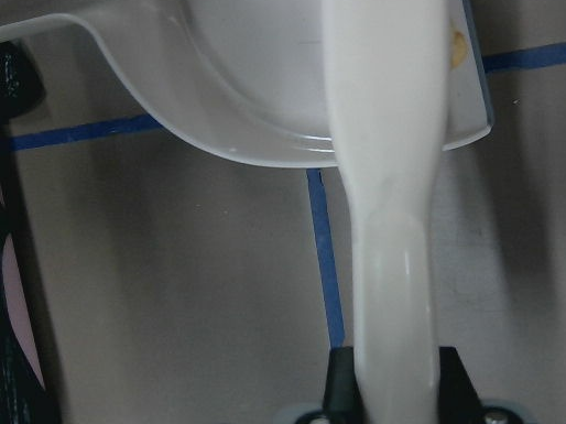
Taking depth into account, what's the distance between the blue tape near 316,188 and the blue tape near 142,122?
12.1 centimeters

